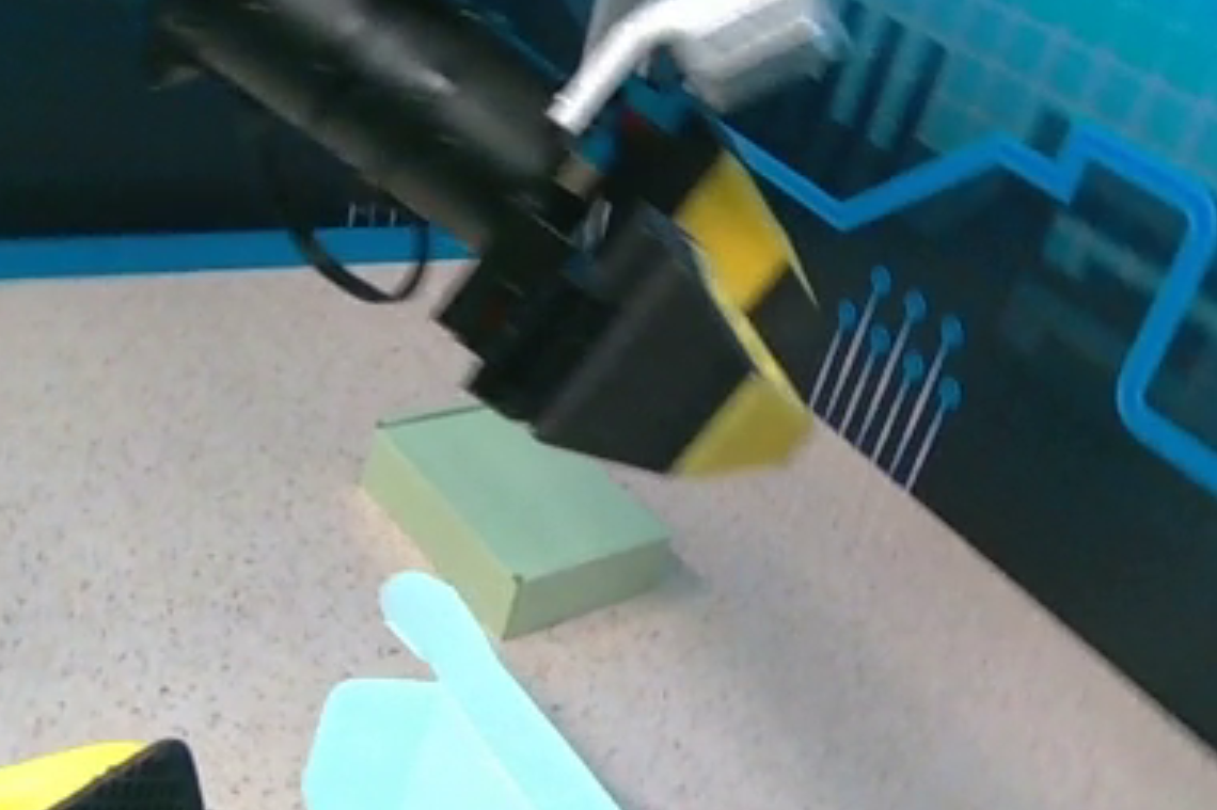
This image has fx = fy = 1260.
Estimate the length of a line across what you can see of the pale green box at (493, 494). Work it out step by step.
Physical span: about 15.8 cm
Opposite edges: (416, 417), (604, 605)
Apparent span = sqrt((604 - 416)^2 + (605 - 417)^2) = 266 px
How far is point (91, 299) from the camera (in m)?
0.804
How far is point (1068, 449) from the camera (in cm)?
80.9
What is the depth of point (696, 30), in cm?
31.9
